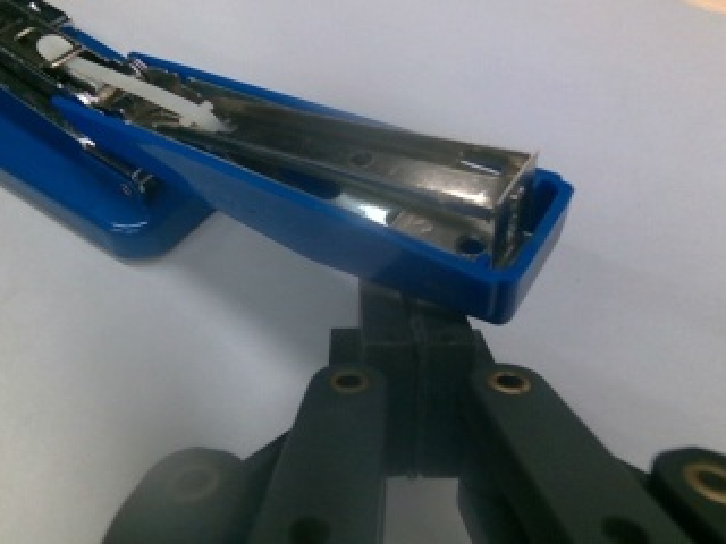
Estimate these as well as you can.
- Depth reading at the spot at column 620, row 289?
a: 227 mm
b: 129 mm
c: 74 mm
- b
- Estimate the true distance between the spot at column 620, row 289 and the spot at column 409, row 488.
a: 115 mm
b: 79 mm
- b
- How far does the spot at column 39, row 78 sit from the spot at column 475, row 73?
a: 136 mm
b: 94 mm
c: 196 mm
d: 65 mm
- a
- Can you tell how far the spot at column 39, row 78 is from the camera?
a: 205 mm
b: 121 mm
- b
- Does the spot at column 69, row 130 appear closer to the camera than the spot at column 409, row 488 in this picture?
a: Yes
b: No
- b
